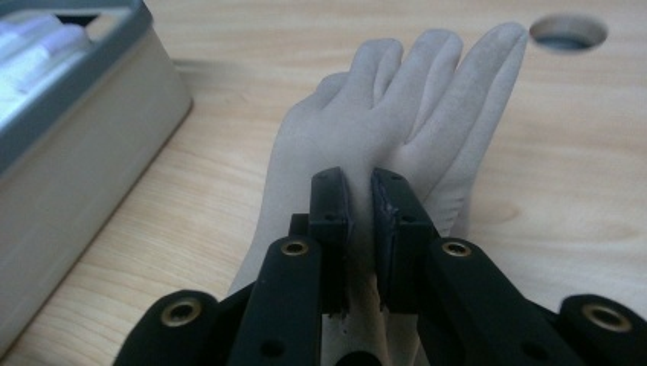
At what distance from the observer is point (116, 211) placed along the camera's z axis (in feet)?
0.782

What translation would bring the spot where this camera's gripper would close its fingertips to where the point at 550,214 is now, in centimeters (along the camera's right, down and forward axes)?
(11.1, 1.0, 6.2)

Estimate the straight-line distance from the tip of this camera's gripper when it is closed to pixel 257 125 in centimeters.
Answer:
16.9

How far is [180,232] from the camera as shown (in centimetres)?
21.6

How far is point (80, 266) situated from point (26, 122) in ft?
0.319

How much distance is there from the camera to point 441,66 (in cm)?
15.0

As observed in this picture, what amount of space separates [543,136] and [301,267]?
0.202 meters

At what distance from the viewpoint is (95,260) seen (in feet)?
0.711

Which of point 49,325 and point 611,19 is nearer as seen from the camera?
point 49,325

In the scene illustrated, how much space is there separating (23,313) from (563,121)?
34.4cm

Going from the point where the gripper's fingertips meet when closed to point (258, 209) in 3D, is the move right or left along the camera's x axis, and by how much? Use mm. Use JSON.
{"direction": "left", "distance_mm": 50}

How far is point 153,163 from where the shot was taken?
0.260 m

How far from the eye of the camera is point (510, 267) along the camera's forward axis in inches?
6.43

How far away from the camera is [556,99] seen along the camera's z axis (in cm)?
21.6

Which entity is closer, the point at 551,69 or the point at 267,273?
the point at 267,273

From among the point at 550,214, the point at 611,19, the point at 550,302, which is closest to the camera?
the point at 550,302

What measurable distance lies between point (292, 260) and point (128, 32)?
0.728 ft

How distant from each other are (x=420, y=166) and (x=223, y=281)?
0.132 m

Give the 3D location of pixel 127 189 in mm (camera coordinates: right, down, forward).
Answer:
(-144, 5, 243)

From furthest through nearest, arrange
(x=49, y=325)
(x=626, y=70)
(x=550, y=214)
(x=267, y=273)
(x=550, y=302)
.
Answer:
(x=626, y=70)
(x=49, y=325)
(x=550, y=214)
(x=550, y=302)
(x=267, y=273)

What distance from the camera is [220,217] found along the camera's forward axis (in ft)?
0.714

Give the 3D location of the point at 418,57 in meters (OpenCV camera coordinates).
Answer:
(0.045, -0.059, 0.155)

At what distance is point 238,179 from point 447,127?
154 millimetres

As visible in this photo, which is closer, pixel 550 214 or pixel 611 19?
pixel 550 214

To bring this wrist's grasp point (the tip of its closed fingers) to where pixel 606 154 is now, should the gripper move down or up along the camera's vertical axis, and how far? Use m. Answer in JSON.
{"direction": "up", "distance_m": 0.022}

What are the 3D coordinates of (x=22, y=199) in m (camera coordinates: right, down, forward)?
(-0.163, 0.009, 0.178)

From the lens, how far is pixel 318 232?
75 millimetres
